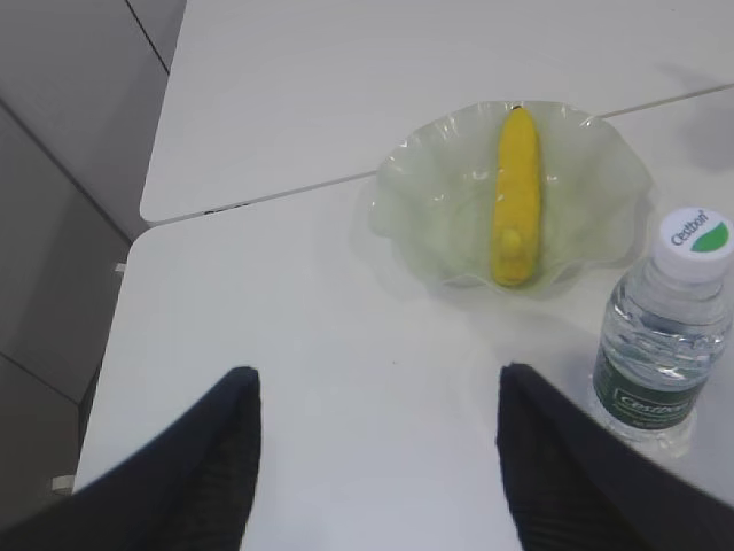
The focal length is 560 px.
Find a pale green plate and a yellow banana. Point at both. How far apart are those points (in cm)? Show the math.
Pale green plate: at (431, 207), depth ≈ 51.8 cm
Yellow banana: at (516, 220), depth ≈ 44.4 cm
Gap across the image ≈ 6.1 cm
Depth gap = 51.8 − 44.4 = 7.4 cm
Total distance = √(gap across the image² + depth gap²) = √(6.1² + 7.4²) = 9.6 cm
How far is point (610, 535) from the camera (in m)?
0.069
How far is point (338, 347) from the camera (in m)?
0.458
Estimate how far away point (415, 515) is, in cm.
36.5
